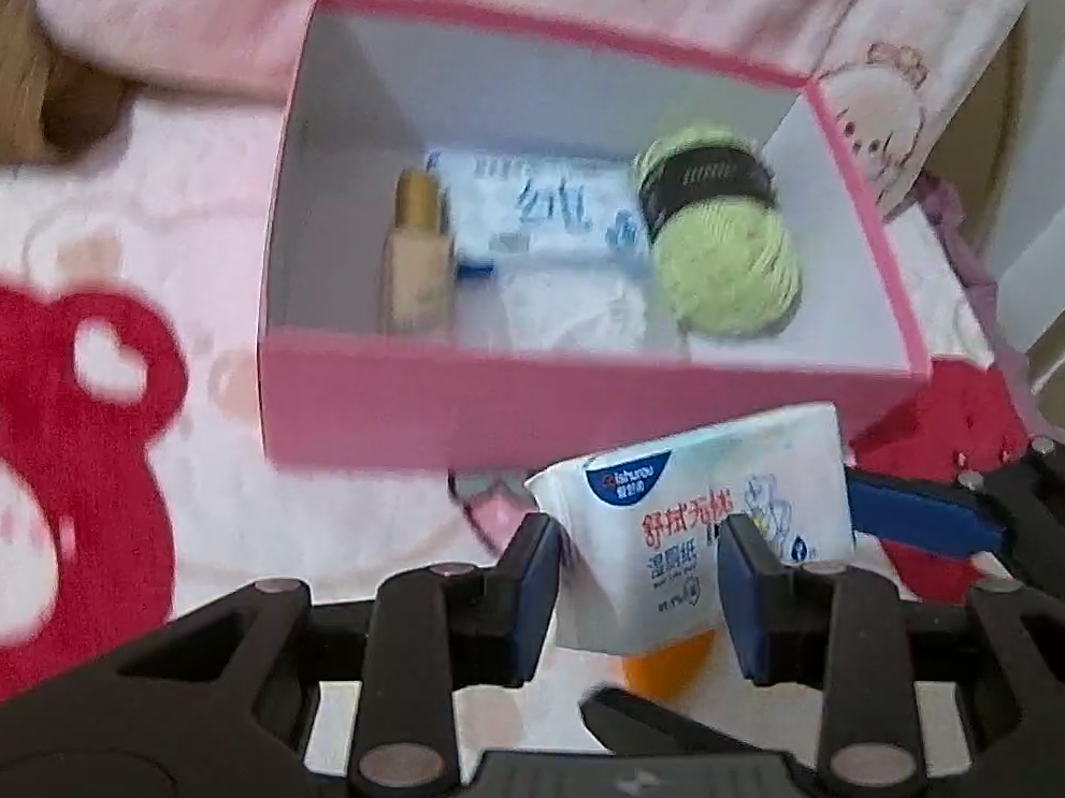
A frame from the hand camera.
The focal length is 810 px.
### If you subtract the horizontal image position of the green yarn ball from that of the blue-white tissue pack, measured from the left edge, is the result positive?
no

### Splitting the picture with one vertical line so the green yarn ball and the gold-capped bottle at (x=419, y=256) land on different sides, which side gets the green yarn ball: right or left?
right

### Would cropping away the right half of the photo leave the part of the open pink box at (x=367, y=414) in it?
yes

